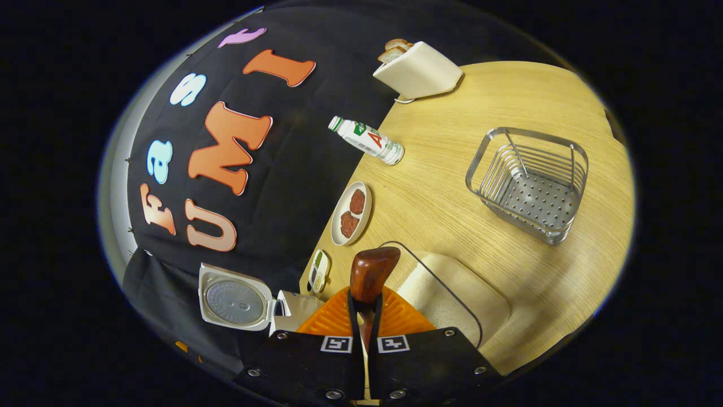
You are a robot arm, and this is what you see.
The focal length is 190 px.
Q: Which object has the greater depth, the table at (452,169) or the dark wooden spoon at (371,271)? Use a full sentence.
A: Comparing the dark wooden spoon at (371,271) and the table at (452,169), the more distant object is the table.
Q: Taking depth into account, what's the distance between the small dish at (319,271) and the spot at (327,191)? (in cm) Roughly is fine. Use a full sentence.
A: The straight-line distance between the small dish at (319,271) and the spot at (327,191) is 38 centimeters.
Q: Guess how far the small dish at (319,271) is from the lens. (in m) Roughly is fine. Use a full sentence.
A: The camera sees the small dish at (319,271) at a depth of 0.61 meters.
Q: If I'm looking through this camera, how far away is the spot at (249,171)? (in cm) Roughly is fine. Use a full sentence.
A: In camera coordinates, the spot at (249,171) has a depth of 62 centimeters.
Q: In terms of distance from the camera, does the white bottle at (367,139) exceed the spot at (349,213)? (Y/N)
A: N
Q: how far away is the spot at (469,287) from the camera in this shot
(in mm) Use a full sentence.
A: Relative to the camera, the spot at (469,287) sits at a depth of 181 millimeters.
